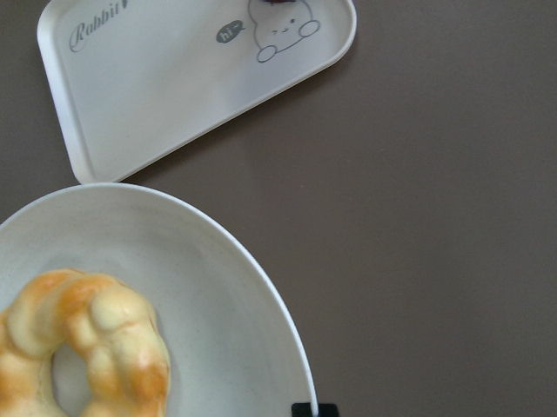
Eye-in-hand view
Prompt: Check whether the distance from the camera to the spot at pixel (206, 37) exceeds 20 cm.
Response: yes

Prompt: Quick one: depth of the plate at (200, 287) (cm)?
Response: The plate at (200, 287) is at a depth of 19.1 cm.

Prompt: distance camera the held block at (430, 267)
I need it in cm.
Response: I can't find the held block in this picture.

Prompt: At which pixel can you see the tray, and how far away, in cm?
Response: (175, 88), 36.8 cm

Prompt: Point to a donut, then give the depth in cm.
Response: (104, 340), 17.5 cm

